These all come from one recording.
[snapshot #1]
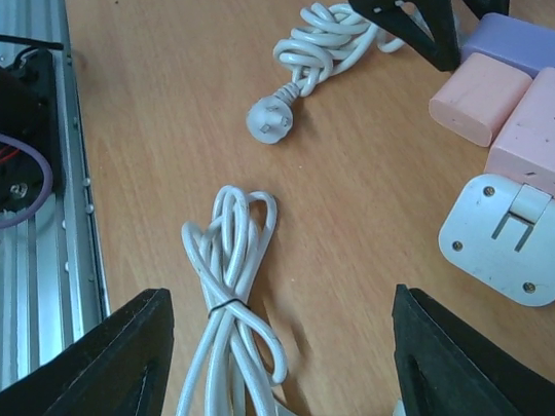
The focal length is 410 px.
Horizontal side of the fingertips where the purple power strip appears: right
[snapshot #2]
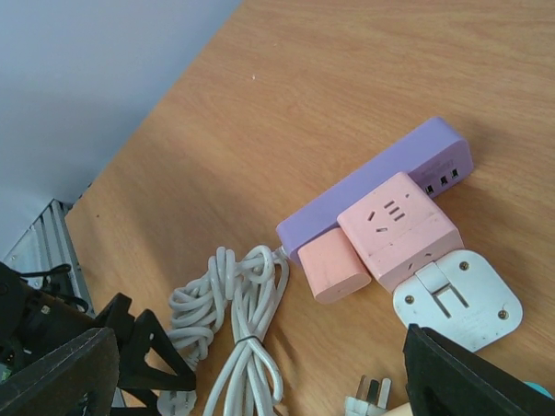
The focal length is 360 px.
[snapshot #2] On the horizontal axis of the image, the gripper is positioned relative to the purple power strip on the left.
